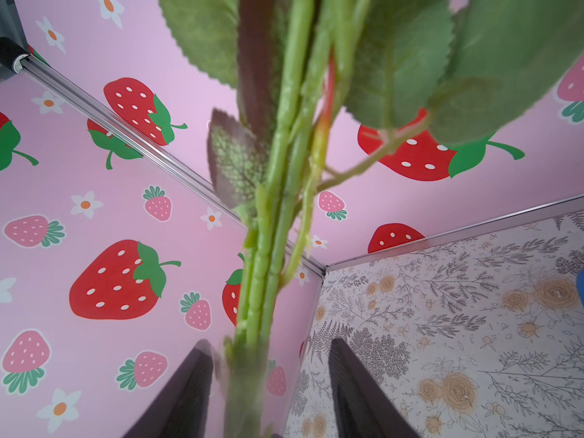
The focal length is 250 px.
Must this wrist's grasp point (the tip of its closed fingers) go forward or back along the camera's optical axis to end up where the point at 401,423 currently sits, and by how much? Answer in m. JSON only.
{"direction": "back", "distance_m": 0.039}

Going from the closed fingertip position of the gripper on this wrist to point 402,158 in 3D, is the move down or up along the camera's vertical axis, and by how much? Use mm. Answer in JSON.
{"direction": "up", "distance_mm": 149}

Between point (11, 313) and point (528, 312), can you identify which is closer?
point (528, 312)

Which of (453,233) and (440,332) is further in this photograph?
(453,233)

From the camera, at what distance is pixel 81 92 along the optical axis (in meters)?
0.576

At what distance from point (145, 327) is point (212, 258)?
8.56 inches

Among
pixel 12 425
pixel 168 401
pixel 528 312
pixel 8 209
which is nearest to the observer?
pixel 168 401

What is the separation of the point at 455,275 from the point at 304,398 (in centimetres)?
41.0

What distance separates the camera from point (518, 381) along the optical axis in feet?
1.065

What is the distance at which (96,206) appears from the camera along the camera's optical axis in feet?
1.797

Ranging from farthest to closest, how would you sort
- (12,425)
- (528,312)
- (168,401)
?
(12,425) > (528,312) > (168,401)

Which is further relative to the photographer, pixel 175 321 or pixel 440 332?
pixel 175 321

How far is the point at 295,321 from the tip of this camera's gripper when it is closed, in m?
0.698

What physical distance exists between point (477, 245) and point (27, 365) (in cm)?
83.7

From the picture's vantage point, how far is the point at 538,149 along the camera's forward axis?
369mm

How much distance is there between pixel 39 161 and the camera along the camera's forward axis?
1.672 ft

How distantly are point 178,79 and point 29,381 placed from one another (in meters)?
0.598

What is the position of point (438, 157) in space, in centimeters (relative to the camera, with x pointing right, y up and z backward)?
(23.9, 9.5, -42.6)

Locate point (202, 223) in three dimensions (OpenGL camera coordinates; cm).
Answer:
(-26.0, -1.3, -68.1)

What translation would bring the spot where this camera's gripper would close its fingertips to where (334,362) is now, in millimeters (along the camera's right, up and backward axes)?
(21, 6, 16)

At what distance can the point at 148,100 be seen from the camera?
53.4cm

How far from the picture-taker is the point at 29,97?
0.533m

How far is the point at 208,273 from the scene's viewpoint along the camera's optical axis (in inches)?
25.58

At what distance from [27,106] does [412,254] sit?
0.946 meters

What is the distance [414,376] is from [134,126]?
0.801 metres

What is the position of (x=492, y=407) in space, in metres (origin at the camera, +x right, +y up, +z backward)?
(0.246, -0.217, -0.330)

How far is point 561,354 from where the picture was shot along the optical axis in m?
0.311
